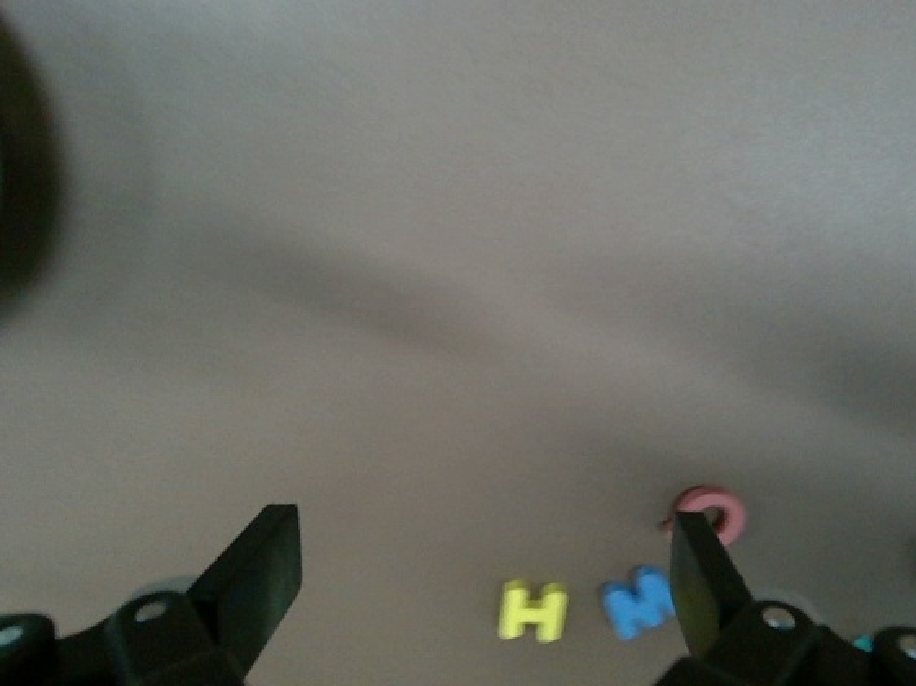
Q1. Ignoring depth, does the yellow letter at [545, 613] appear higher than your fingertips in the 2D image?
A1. No.

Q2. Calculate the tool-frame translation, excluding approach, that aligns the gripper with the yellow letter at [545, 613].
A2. Right by 2 cm, then down by 12 cm.

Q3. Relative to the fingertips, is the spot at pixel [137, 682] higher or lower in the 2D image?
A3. Lower.

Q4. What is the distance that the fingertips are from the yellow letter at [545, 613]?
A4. 20 cm.

